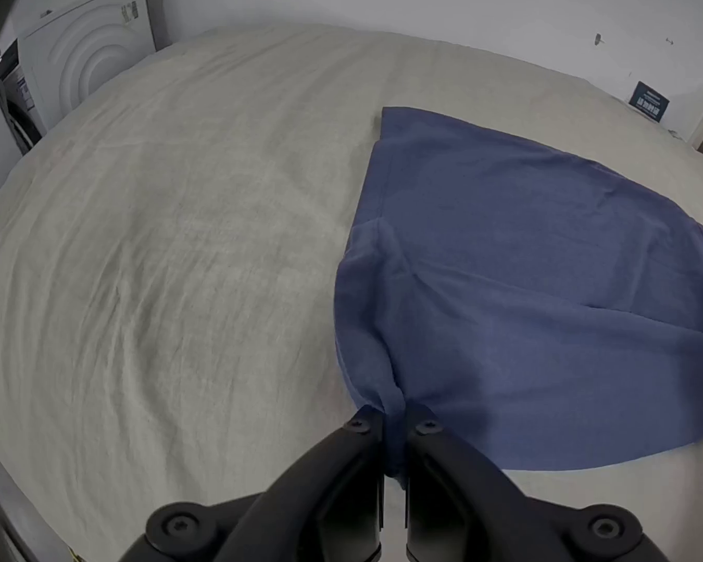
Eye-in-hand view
From the camera, how far is point <438, 86>? Answer in a sentence.
Answer:
That's 0.386 m.
What's farther from the viewpoint: point <297, 49> or point <586, 171>? Tell me briefly.
Answer:
Point <297, 49>.
What is the depth separation between point <532, 479> and point <613, 344>, the farther of the two? Tell me briefly.
Answer:
Roughly 0.032 m.
